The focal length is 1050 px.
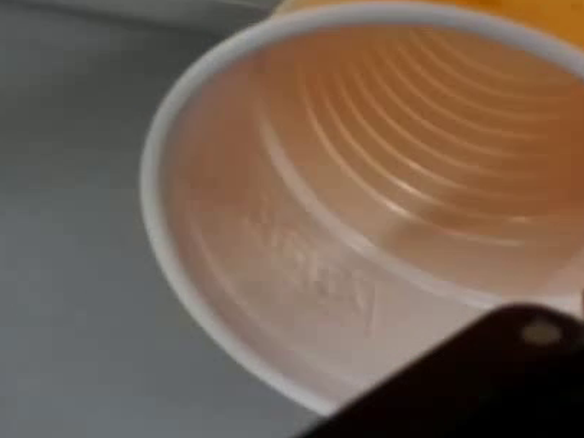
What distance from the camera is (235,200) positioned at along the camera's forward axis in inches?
7.37

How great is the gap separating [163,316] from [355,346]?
0.157 metres

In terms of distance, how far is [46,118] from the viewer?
0.311m

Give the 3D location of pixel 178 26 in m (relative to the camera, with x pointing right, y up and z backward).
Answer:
(-0.029, 0.051, -0.287)

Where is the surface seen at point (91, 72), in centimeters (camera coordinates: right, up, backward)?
(-5.3, 4.0, -30.0)

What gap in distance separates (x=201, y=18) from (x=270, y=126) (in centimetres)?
8.9

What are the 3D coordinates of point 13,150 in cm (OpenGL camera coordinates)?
(-7.6, 2.0, -31.9)

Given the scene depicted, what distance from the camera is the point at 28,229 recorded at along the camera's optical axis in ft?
1.094

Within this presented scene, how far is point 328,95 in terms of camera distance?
0.196m

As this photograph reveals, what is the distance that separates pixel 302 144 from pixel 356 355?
0.039 m

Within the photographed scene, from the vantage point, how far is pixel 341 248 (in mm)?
199

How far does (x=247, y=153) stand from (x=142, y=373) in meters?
0.185

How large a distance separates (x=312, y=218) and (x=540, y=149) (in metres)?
0.047

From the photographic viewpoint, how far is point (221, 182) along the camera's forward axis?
0.183 meters

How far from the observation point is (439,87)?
20.6cm

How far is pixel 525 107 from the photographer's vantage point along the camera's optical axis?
0.206 metres

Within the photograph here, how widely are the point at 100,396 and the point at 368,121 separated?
19.5cm

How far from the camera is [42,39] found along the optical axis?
0.976 feet
